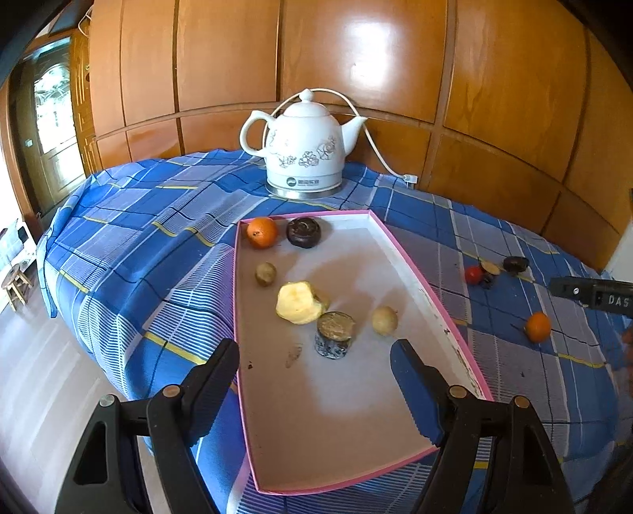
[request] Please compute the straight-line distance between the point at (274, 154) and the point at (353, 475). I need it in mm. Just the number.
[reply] 445
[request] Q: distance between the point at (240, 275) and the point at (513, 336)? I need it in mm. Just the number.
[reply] 343
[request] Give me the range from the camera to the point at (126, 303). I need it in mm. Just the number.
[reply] 206
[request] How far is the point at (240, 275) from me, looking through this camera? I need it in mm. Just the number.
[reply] 259
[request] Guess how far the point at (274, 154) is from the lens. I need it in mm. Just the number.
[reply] 382
